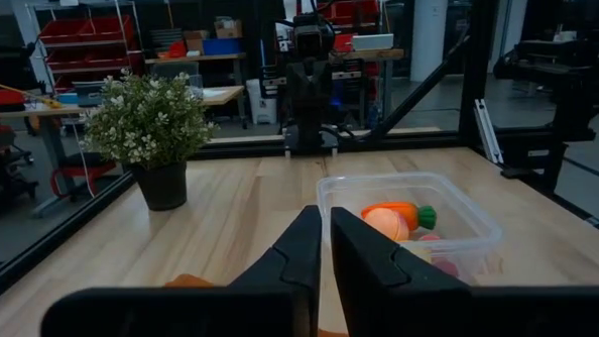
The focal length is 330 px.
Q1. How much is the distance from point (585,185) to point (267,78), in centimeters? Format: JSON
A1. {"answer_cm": 293.6}

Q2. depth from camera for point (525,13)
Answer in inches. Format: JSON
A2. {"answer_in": 168.0}

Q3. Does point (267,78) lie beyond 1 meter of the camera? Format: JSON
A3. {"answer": false}

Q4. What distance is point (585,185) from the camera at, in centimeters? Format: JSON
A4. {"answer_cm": 248.6}

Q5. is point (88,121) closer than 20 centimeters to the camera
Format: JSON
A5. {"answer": false}

